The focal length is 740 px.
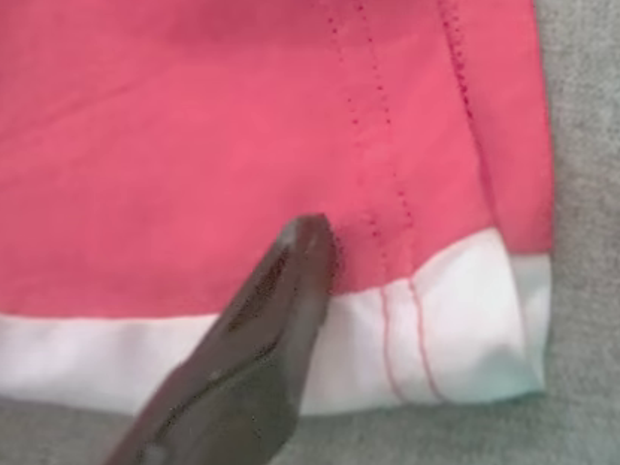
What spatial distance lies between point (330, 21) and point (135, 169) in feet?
0.124

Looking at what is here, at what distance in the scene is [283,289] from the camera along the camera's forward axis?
94 mm

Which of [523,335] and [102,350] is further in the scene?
[102,350]

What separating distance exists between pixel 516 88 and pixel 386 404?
0.048 meters

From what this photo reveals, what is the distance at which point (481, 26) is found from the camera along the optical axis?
0.108 meters

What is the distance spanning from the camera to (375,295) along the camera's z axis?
3.87 inches

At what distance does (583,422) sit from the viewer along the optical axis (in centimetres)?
8.7

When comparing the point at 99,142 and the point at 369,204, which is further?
the point at 99,142

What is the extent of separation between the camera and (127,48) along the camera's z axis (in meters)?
0.128

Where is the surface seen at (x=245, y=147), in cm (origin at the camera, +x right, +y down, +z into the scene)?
(-0.9, -1.3, 11.5)

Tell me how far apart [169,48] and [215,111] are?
1.5 centimetres

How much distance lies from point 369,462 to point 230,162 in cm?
4.8

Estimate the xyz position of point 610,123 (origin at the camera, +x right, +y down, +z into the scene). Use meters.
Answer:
(0.042, -0.015, 0.098)

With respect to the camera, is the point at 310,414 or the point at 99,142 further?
the point at 99,142

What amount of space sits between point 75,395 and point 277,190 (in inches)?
1.51

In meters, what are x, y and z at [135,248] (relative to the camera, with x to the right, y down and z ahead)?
(-0.025, 0.002, 0.116)

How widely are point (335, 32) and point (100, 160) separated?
0.136 ft

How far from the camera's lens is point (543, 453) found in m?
0.088

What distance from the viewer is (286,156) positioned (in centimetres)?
11.2

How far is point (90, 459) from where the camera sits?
11.5cm

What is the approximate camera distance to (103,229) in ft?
0.387
